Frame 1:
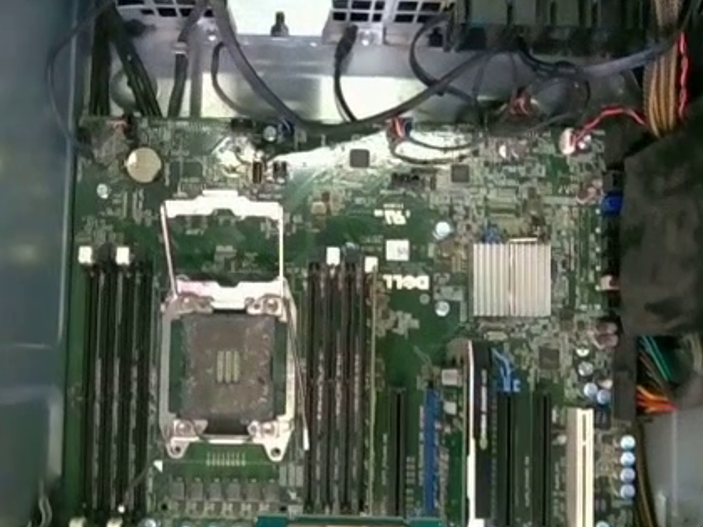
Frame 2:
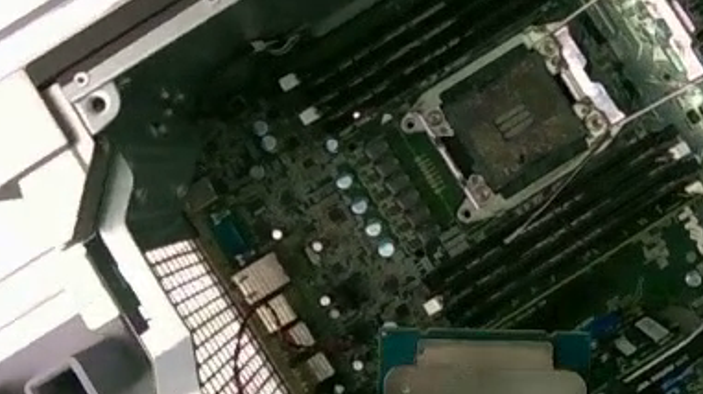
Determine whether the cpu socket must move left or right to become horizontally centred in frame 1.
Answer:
right
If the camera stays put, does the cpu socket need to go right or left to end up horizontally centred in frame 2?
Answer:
left
